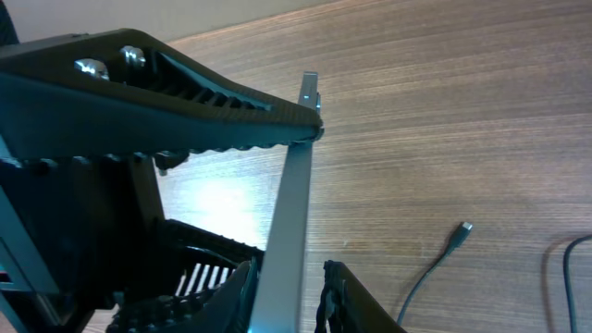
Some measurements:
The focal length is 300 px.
the phone located at column 295, row 185 observed depth - 0.089 meters
depth separation point column 150, row 78 to point column 547, row 60 - 0.252 meters
extra depth of point column 237, row 70 over point column 522, row 174 - 0.173 meters
farther from viewpoint point column 269, row 52 vs point column 449, row 92 - point column 269, row 52
point column 285, row 203 distance to camera - 0.085 meters
